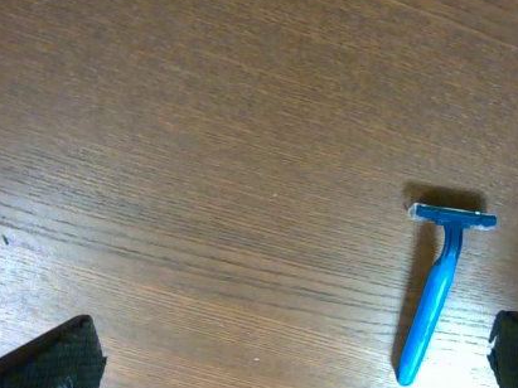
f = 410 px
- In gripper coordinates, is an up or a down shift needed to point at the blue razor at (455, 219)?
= down
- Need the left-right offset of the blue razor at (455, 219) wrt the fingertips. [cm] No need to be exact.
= right 8
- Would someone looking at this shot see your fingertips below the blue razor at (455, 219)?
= Yes.
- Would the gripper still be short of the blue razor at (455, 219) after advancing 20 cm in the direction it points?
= No.
